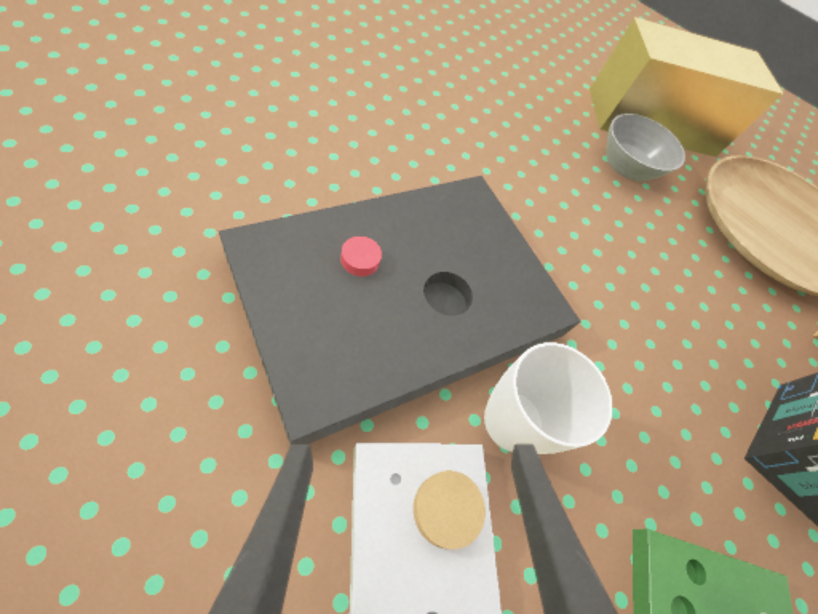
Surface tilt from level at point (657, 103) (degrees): 90
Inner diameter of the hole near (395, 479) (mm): 6
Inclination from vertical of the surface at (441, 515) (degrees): 90
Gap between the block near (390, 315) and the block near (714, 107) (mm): 181
